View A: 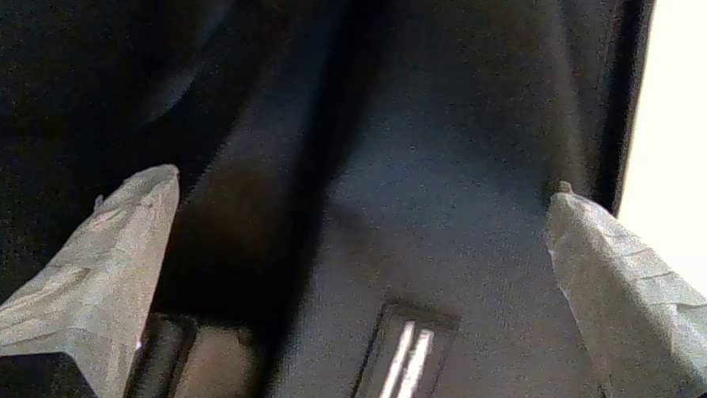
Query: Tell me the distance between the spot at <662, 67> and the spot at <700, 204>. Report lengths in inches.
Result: About 3.3 inches apart.
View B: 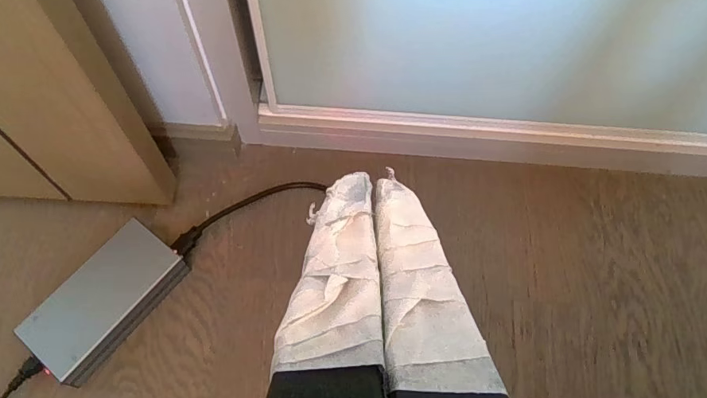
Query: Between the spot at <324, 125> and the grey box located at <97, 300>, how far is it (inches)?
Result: I'd say 16.1 inches.
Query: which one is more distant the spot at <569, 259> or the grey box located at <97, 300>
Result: I'd go with the spot at <569, 259>.
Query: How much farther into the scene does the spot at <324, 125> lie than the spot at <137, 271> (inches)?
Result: by 4.5 inches
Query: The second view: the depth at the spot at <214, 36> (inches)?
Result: Its depth is about 24.2 inches.
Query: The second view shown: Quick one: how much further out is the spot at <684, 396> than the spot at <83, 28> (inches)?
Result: It's 8.3 inches deeper.
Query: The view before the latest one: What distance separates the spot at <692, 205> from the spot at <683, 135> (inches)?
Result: Around 1.6 inches.
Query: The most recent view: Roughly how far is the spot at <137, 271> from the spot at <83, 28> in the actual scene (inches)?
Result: I get 13.1 inches.
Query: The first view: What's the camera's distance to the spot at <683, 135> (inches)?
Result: Close to 11.9 inches.
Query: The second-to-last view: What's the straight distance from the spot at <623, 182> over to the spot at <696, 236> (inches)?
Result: My estimate is 2.7 inches.
